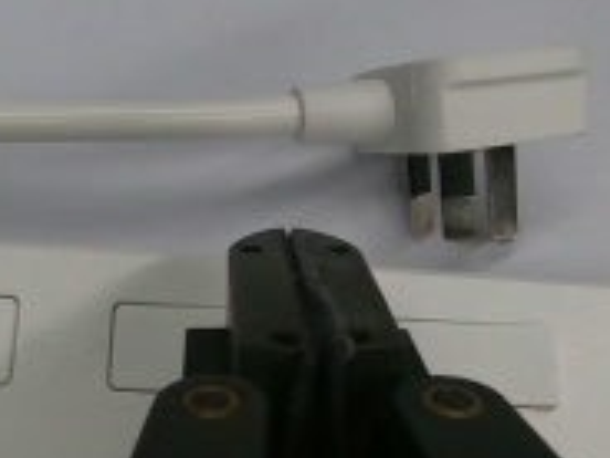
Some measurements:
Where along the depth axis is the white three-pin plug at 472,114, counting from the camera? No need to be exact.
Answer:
0.13 m.
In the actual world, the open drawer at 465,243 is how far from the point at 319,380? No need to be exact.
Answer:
No open drawer in view.
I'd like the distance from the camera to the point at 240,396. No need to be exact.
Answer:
0.07 m.
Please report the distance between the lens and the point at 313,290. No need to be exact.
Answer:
0.09 m.
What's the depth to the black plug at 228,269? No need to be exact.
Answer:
Not in this picture.
